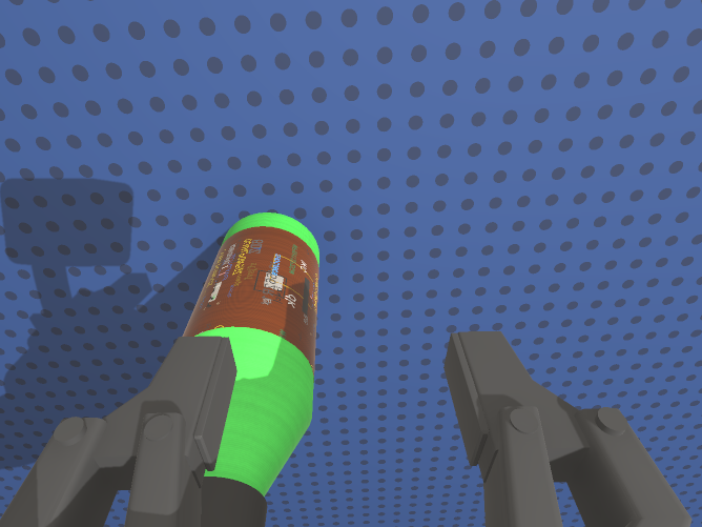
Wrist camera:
Measured from the camera, the bottle located at (270,362) is 14 cm away.
The bottle located at (270,362) and the surface at (302,42) are 13 cm apart.
Relative to the camera, the surface at (670,251) sits at a depth of 24 cm.
From where the picture was taken, the surface at (314,481) is about 36 cm away.
In the comparison between the surface at (363,384) and the surface at (647,48), the closer to the camera is the surface at (647,48).
In this photo, of the surface at (82,178) and the surface at (302,42), the one closer to the camera is the surface at (302,42).
The straight-line distance between the surface at (82,178) and the surface at (670,251) is 32 cm.
